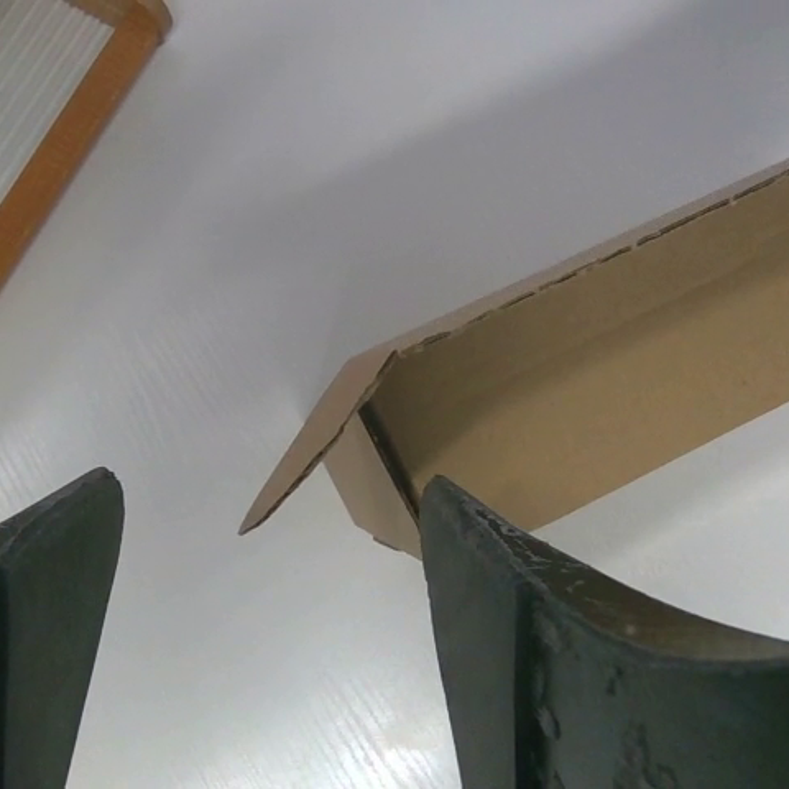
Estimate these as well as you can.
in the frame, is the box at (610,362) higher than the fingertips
Yes.

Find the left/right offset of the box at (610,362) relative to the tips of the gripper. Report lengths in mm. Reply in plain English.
Around 96 mm to the right.

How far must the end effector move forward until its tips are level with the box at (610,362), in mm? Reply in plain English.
I'd say 57 mm.

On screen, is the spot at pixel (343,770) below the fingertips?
Yes.

